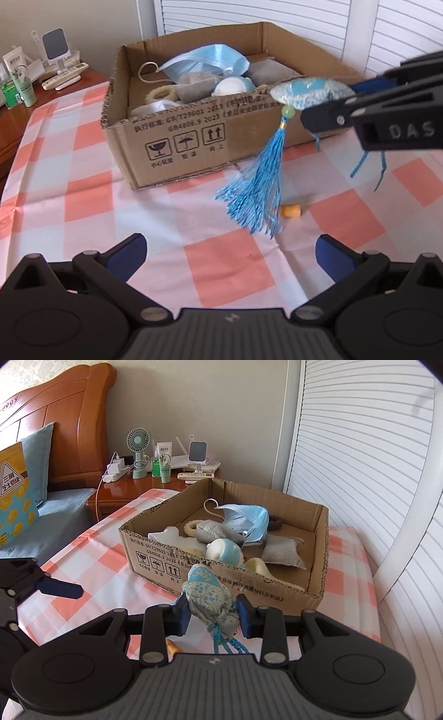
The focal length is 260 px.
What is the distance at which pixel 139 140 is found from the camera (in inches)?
8.04

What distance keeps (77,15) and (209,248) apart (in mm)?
915

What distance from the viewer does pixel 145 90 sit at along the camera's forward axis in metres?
0.356

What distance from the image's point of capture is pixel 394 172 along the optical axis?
240 mm

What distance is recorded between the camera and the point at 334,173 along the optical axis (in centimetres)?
24.8

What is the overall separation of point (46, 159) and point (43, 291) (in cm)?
29.1

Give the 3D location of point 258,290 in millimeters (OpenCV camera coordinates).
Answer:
(26, 79, 177)

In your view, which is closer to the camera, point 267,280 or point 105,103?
point 267,280

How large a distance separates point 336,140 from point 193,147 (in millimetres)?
165

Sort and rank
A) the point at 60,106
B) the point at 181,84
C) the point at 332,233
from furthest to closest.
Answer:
the point at 60,106, the point at 181,84, the point at 332,233

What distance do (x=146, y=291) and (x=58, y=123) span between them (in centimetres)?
30.2

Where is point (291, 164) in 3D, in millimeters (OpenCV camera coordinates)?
(70, -16, 259)

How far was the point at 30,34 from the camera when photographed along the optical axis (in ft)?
1.932

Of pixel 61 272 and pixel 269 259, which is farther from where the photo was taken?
pixel 269 259

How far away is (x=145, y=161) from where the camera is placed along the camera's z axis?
222 mm

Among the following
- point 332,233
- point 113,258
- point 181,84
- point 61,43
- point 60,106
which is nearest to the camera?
point 113,258

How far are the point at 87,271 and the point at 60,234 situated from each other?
0.175m

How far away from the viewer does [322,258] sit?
0.397ft

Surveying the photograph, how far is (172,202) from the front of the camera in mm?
236

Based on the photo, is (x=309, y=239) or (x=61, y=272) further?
(x=309, y=239)

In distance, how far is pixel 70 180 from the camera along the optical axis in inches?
10.28

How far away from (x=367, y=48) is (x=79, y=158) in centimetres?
48.7

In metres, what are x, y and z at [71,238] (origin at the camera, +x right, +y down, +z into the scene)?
(-0.139, 0.054, 0.212)
